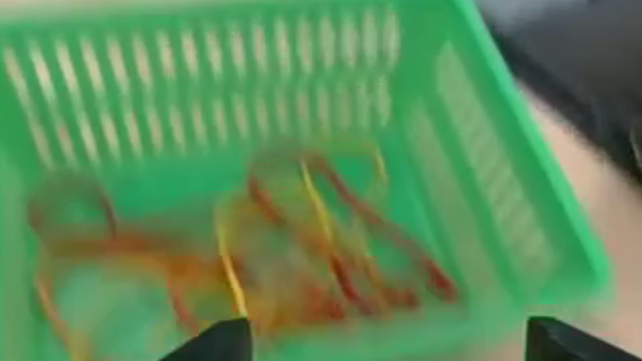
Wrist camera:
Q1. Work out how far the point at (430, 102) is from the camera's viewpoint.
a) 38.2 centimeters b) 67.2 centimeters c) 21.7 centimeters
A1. c) 21.7 centimeters

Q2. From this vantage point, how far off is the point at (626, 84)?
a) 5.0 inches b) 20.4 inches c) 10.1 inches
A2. b) 20.4 inches

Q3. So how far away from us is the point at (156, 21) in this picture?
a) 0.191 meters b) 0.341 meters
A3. a) 0.191 meters

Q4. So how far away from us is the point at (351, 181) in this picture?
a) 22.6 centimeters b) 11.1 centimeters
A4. a) 22.6 centimeters

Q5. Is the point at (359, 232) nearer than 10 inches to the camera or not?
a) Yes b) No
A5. a) Yes

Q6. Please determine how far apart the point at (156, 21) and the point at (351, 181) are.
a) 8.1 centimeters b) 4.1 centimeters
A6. a) 8.1 centimeters

